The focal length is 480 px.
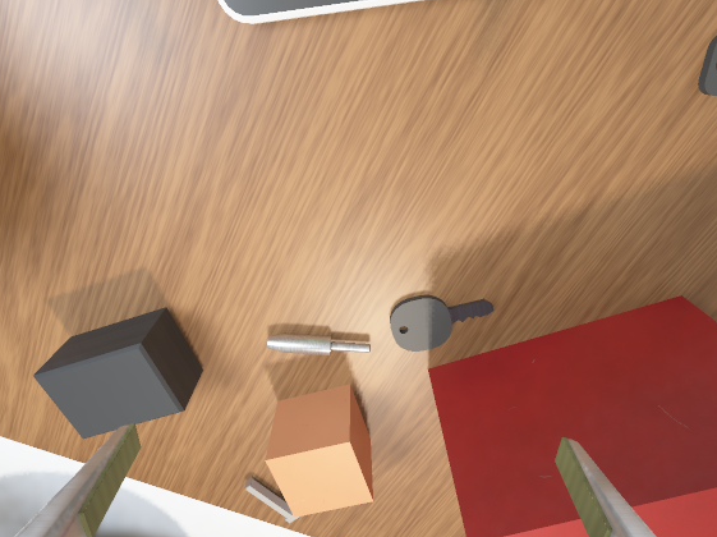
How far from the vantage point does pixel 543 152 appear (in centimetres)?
18.1

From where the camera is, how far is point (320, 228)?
0.633ft

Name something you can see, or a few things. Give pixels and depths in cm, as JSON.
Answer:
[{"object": "block", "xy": [638, 425], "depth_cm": 15.9}, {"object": "hex key", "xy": [270, 498], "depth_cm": 25.1}, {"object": "cube", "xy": [321, 451], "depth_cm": 19.5}, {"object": "plug", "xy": [312, 344], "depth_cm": 20.7}]

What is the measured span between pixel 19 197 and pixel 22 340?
0.070m

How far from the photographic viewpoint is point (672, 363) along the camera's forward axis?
17.7 cm

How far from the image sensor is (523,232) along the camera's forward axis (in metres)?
0.195

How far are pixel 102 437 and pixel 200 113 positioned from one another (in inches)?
6.81

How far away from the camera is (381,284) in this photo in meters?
0.204

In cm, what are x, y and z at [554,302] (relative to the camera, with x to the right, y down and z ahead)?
(8.6, 1.5, 20.9)

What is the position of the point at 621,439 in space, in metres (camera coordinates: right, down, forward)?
(0.088, 0.057, 0.157)

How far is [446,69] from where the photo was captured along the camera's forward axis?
16.9 centimetres

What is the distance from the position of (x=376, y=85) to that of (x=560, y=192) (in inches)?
3.26

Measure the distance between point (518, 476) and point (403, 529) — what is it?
0.143 m

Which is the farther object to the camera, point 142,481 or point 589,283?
point 142,481

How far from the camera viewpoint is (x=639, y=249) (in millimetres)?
198

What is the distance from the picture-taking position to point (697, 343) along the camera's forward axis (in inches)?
7.14
